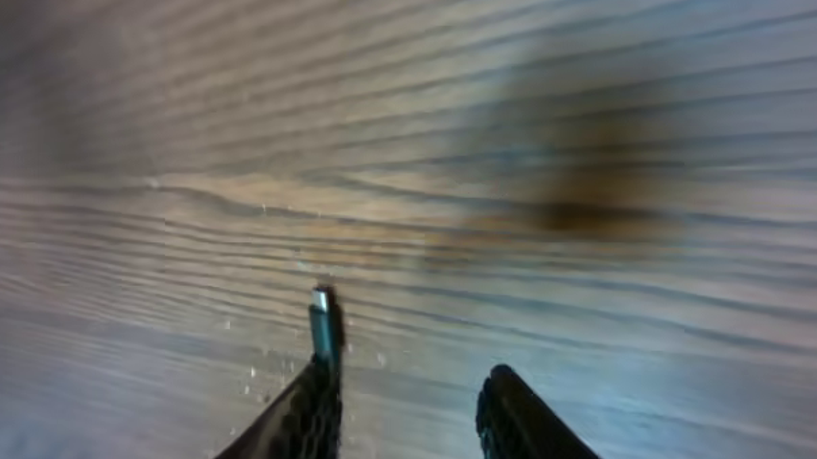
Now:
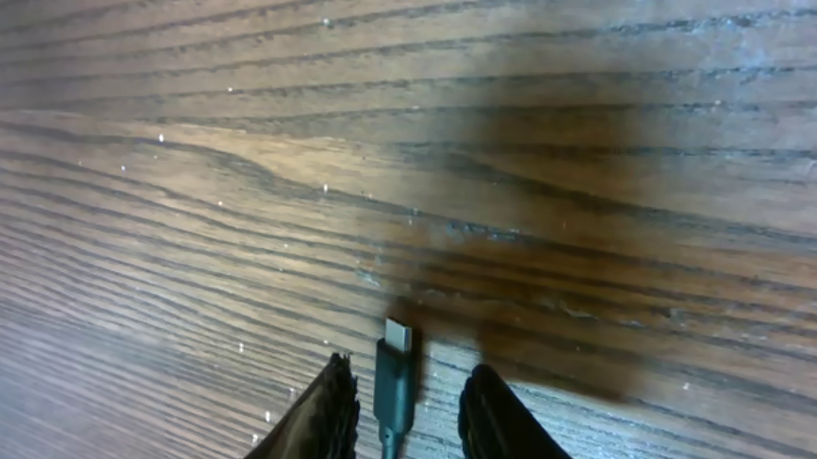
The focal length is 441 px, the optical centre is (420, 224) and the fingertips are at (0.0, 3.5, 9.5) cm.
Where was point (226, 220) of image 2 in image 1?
[205, 236]
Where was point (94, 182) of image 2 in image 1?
[115, 220]
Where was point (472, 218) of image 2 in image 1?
[354, 215]
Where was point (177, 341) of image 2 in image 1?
[184, 327]
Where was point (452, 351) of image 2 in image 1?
[357, 306]
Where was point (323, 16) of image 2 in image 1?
[246, 95]
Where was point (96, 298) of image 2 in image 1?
[125, 304]
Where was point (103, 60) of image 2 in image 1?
[114, 136]
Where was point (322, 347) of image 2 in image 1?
[278, 316]
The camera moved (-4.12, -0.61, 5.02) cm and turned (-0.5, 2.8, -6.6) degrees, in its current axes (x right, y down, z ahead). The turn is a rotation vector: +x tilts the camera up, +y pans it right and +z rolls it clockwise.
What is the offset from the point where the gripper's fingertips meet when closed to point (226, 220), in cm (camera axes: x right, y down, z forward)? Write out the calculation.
Match in image 1: (205, 236)
Lens distortion: small
Corrected for the turn = (205, 236) rotated by (0.5, -2.8, 6.6) degrees = (178, 206)
Shift in x = 178 − 226 = -48 px
Pixels from centre = 178 − 420 = -242 px
Depth = (focal length × move right − pixels from centre × move ahead) ÷ shift = (441 × (-4.12) − (-242) × 5.02) ÷ (-48) = (-1816.92 − (-1214.84)) ÷ (-48) = -602.08 ÷ (-48) = 12.5 cm
Right of the camera = (x − centre x) × depth ÷ focal length = (226 − 420) × 12.5 ÷ 441 = -5.5 cm
Down from the camera = (y − centre y) × depth ÷ focal length = (220 − 224) × 12.5 ÷ 441 = -0.1 cm
Offset = (right, down, depth) − fingertips = (-5.5, -0.1, 12.5) − (0.0, 3.5, 9.5) = (-5.5, -3.6, 3.0) cm
Between the fingers? no
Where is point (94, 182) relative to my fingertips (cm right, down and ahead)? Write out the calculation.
Match in image 1: (115, 220)
Lens distortion: small
Corrected for the turn = (115, 220) rotated by (0.5, -2.8, 6.6) degrees = (85, 178)
Shift in x = 85 − 94 = -9 px, too small to triangulate
Depth ≈ 13.8 cm
Right of the camera ≈ -10.4 cm
Down from the camera ≈ -1.3 cm
Offset = (right, down, depth) − fingertips = (-10.4, -1.3, 13.8) − (0.0, 3.5, 9.5) = (-10.4, -4.8, 4.3) cm
Between the fingers? no
